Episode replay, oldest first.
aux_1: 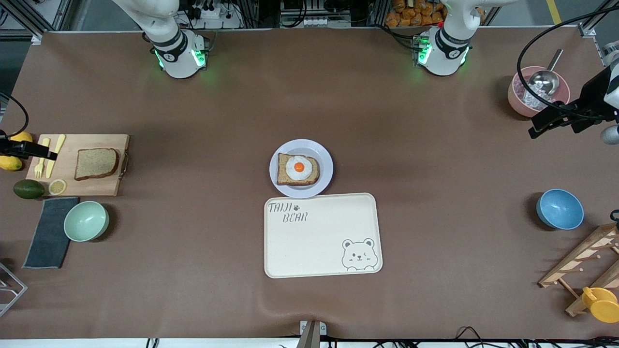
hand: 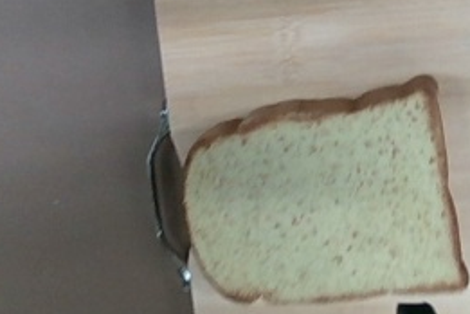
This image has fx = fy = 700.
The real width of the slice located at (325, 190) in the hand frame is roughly 139 millimeters.
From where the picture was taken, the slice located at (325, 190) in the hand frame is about 367 millimeters away.
